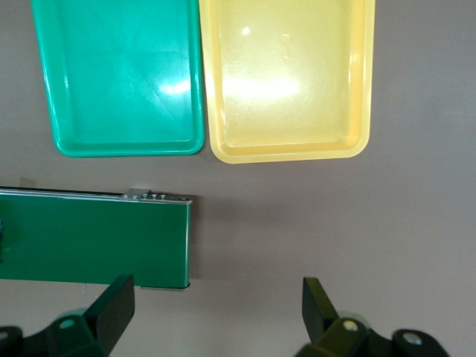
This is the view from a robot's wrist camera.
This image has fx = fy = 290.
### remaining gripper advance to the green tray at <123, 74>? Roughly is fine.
Approximately 0.34 m

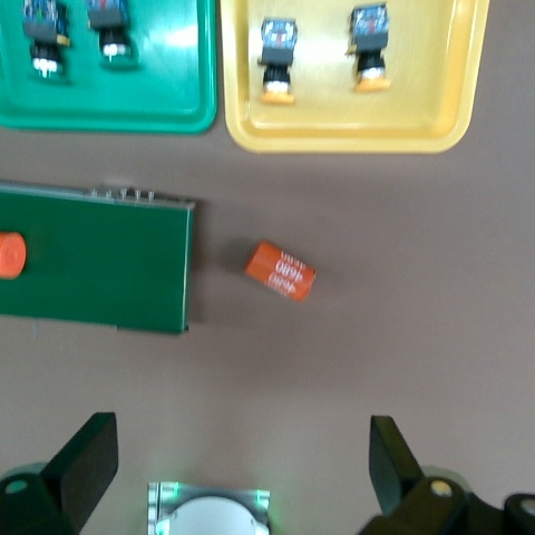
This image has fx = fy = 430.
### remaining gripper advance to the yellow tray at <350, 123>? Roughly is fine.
Approximately 0.35 m

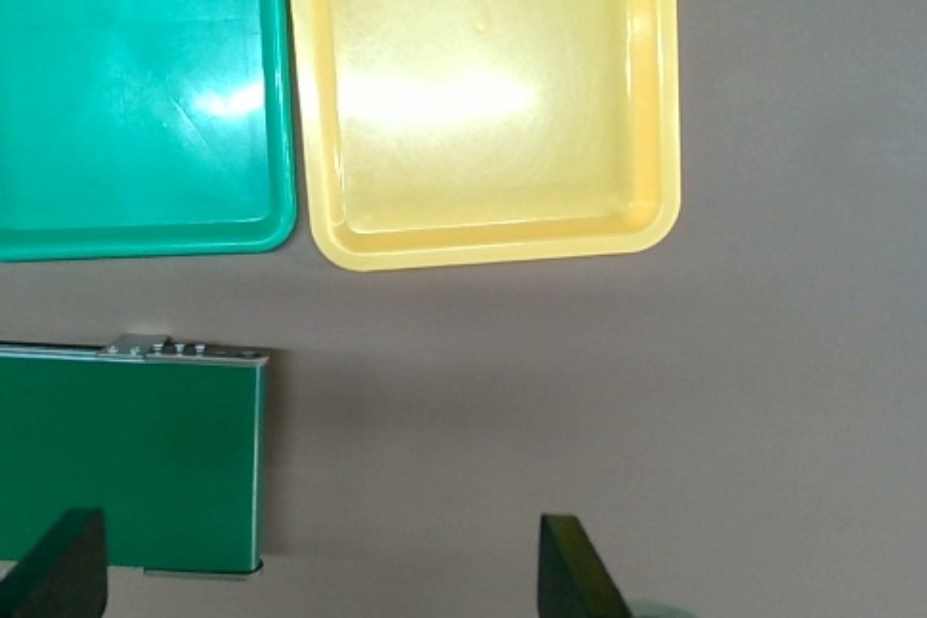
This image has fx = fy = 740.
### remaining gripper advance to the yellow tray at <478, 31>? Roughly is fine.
Approximately 0.40 m

